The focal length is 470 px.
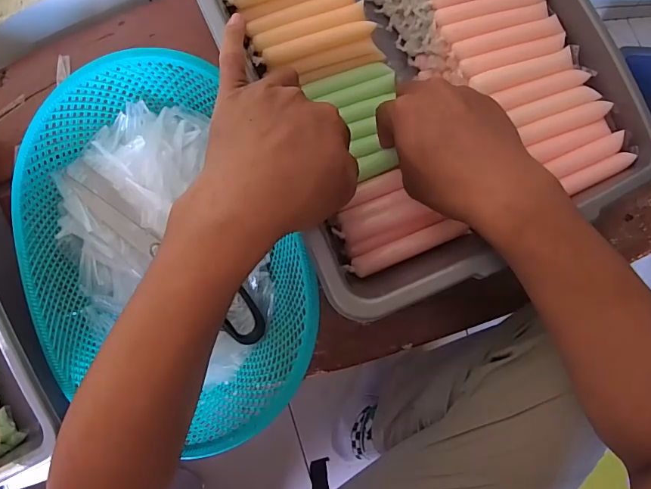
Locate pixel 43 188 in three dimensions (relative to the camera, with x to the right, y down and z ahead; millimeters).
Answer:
(-239, -50, 343)

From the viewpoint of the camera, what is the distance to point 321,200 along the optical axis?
26.4 cm

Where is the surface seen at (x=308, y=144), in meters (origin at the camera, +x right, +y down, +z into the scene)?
(-0.009, -0.056, 0.258)

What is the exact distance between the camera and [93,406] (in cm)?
22.4

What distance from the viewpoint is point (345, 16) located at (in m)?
0.39

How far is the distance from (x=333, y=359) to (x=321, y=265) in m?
0.15

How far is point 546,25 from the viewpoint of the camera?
34.5 cm

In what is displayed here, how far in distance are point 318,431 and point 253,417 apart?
16.51 inches

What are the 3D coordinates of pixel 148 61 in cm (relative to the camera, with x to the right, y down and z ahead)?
(-13.7, -14.7, 33.0)

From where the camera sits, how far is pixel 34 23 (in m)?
0.41

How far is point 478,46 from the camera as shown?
0.34 meters

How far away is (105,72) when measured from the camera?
0.33m

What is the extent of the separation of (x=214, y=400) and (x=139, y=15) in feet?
1.32

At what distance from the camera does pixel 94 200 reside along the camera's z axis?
36.8 cm

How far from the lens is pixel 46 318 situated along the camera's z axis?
1.062ft

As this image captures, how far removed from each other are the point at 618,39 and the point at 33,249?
1.07 metres
